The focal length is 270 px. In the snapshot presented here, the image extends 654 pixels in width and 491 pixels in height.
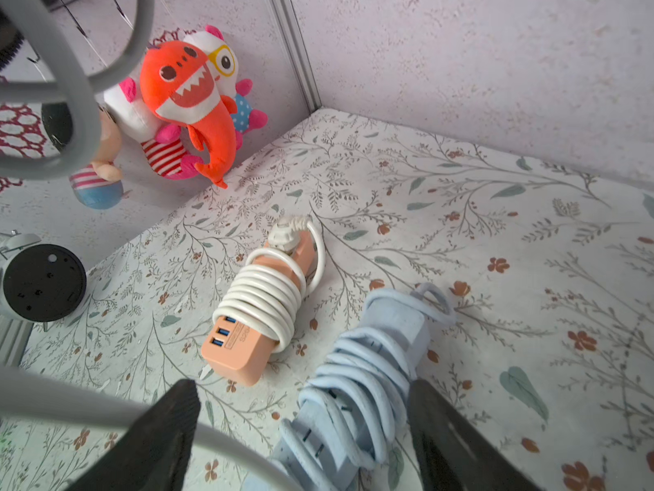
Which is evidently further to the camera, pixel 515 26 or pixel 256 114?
pixel 256 114

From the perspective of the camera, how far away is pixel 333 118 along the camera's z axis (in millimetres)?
587

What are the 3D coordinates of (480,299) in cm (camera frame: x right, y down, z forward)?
(13.0, 4.3, 25.1)

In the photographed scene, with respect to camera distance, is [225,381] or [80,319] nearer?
[225,381]

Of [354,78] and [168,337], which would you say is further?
[354,78]

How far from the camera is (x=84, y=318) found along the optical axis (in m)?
0.413

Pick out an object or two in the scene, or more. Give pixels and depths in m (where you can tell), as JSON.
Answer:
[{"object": "light blue power strip", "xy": [363, 382], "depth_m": 0.180}, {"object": "cord", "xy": [52, 408]}]

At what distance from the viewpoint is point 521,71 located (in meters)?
0.329

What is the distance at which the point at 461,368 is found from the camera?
22.0 centimetres

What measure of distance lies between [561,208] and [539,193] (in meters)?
0.025

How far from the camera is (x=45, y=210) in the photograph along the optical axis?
48.9cm

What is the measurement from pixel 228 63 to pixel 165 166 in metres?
0.221

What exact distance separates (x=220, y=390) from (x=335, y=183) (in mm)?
302

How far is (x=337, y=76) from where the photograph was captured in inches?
22.90

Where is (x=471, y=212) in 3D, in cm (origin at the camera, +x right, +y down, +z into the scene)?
(15.5, -3.4, 31.4)

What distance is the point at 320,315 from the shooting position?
288 millimetres

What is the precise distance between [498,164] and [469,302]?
0.185m

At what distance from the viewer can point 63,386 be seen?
5.6cm
